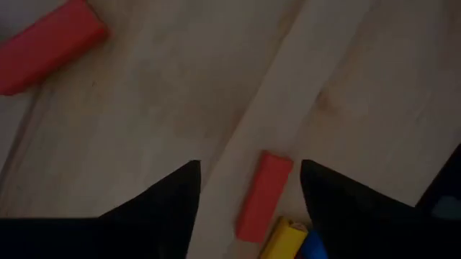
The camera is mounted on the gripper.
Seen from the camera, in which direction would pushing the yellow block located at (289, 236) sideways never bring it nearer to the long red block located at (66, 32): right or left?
right
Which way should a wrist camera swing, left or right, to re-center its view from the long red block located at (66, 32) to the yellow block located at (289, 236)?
right
